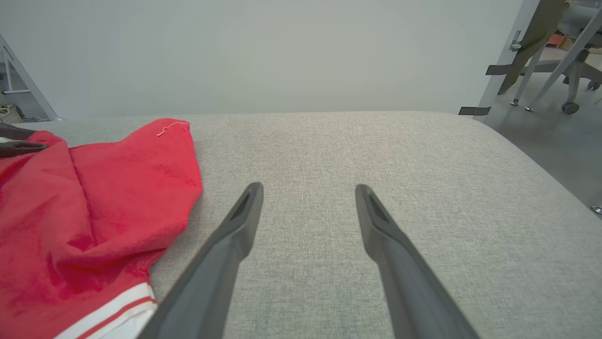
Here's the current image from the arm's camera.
distance camera point (280, 262)

0.165 m

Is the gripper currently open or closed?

The gripper is open.

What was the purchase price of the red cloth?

The photo cannot show its price.

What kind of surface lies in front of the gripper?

A flat, grey, textured surface.

What distance is the spot at (502, 66) from the camera at?

0.448 m

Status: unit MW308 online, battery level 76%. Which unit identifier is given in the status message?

The unit identifier given is MW308.

camera to the grey fabric-covered desk at (306, 150) distance pls

0.273 m

Point (128, 53) is how far from the camera?

0.522 m

